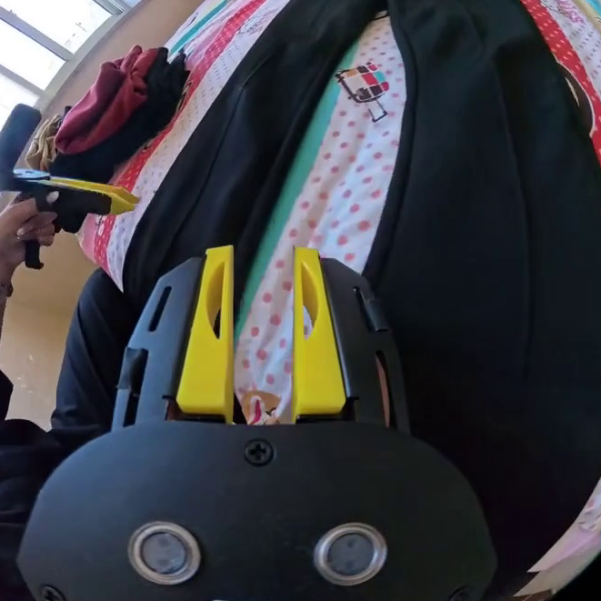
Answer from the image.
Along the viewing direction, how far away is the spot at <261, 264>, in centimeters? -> 23.6 centimeters
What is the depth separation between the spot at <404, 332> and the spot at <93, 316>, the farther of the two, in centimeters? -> 20.1 centimeters
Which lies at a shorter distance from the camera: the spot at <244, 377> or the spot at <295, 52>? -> The spot at <244, 377>
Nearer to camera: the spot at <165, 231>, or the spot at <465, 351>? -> The spot at <465, 351>
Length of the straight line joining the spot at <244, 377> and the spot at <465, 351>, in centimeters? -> 17.7 centimeters
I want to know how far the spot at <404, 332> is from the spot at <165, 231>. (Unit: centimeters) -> 30.1 centimeters
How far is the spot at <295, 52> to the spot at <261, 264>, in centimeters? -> 35.6 centimeters
